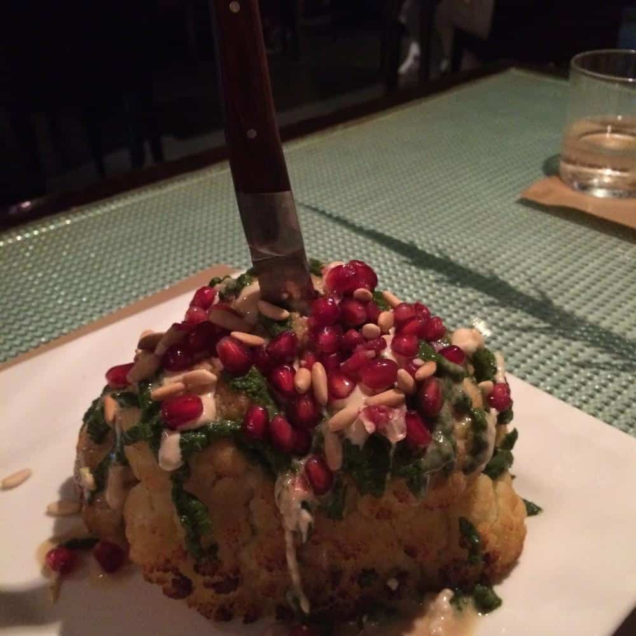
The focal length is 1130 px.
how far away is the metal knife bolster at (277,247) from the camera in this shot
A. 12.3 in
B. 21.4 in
A.
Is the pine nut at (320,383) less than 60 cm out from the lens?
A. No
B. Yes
B.
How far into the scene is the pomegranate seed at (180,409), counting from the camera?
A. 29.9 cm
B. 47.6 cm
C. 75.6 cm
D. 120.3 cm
A.
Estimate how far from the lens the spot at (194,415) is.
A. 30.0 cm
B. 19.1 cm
A.
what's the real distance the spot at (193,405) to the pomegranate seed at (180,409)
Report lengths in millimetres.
4 mm
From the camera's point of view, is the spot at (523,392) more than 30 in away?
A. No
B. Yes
A.
